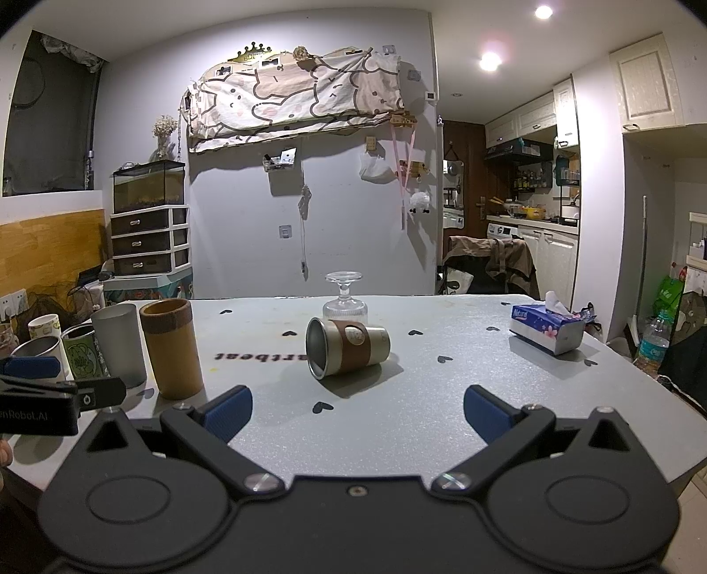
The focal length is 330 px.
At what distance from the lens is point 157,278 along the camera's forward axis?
44.43 inches

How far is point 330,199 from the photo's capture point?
1.35 meters

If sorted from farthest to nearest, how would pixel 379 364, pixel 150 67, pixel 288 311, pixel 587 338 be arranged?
1. pixel 150 67
2. pixel 288 311
3. pixel 587 338
4. pixel 379 364

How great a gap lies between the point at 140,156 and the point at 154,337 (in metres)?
1.45

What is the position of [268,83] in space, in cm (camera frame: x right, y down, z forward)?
(-40.6, -98.4, 116.3)

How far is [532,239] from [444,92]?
1.42 meters

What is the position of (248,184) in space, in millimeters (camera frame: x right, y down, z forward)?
(-494, -540, 1321)

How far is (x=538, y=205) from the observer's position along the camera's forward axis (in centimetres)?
289.8

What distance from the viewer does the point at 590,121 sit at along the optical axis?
54.95 inches

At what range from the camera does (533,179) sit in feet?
9.55

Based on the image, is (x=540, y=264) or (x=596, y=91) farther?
(x=540, y=264)

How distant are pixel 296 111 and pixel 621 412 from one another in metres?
1.44

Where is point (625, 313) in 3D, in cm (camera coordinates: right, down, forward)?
(152.0, 3.2, 145.0)

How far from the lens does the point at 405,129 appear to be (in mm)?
1247

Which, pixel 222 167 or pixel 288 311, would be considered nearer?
pixel 288 311

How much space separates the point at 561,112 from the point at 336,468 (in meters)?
2.50

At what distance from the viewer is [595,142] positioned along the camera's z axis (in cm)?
141.1

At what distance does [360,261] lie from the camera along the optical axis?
1429mm

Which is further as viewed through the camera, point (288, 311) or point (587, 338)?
point (288, 311)

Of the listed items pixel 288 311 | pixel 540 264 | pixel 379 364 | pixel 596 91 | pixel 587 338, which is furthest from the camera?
pixel 540 264

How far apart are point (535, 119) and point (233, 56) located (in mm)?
2287

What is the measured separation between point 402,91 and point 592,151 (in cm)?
124.7

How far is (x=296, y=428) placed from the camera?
1.127 feet
